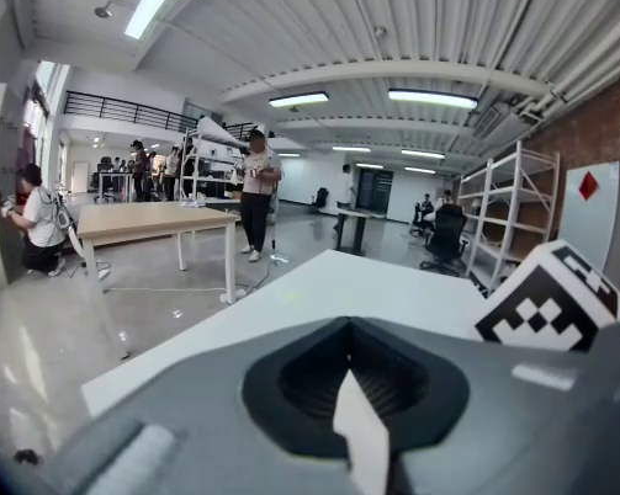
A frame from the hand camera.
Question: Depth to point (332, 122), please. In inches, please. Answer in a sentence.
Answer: The distance from the camera to point (332, 122) is 136.6 in.

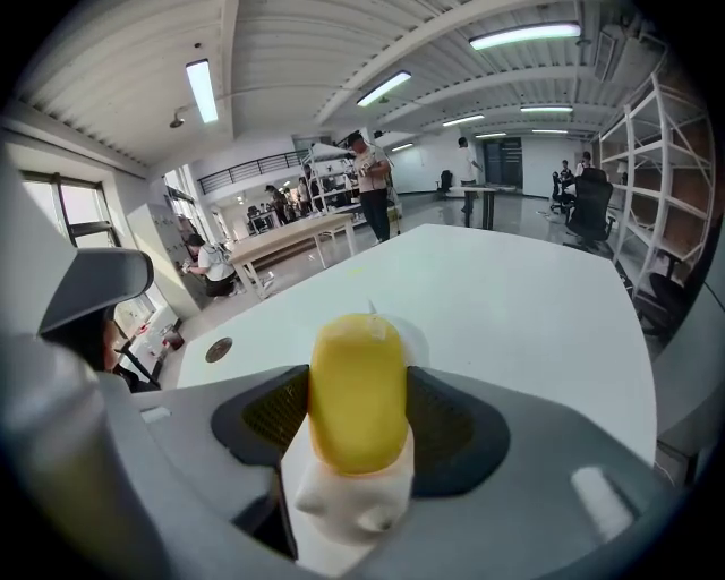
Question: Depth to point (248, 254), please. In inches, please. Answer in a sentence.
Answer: The distance from the camera to point (248, 254) is 37.4 in.

